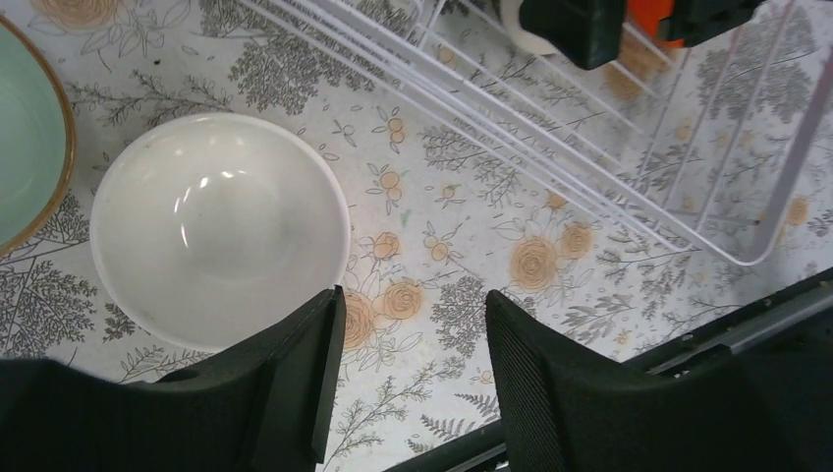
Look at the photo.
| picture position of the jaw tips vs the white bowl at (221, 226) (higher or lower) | lower |
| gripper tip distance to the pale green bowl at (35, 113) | 228 millimeters |
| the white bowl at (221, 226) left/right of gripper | left |
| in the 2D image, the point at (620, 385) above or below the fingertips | below |
